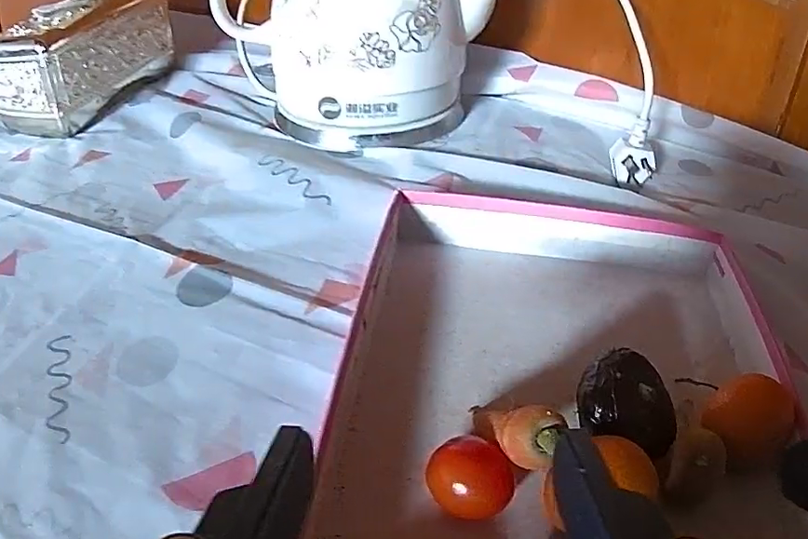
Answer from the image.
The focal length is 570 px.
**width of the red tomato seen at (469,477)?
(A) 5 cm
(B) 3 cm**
B

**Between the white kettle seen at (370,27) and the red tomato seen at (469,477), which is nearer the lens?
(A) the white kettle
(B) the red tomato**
B

